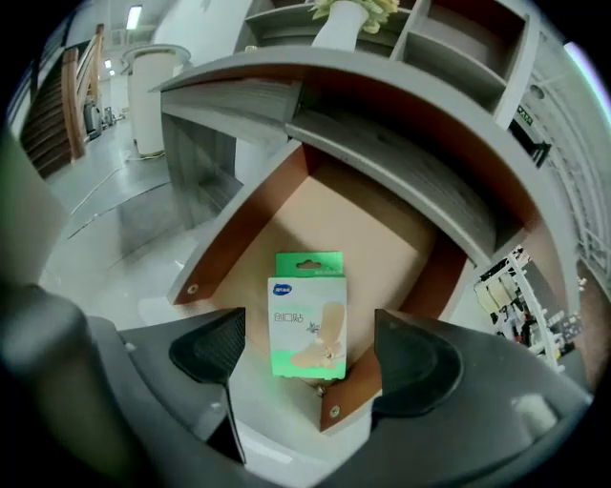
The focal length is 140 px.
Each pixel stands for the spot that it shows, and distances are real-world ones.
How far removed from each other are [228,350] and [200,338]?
2.5 centimetres

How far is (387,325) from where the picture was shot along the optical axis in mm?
64

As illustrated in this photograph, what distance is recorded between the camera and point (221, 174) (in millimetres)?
598

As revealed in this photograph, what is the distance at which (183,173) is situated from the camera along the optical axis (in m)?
0.502

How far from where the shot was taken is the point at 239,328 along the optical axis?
0.228 feet

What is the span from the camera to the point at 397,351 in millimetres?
50

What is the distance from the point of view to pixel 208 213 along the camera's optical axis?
21.75 inches

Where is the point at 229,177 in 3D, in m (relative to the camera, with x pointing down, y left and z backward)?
(-0.296, 0.357, -0.587)

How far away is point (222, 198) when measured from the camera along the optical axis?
0.560 metres

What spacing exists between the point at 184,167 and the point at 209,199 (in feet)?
0.633

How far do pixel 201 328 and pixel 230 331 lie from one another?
0.069ft

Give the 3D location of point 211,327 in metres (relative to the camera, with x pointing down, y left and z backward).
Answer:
(0.035, 0.039, -0.047)

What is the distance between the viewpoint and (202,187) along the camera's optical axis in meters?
0.587
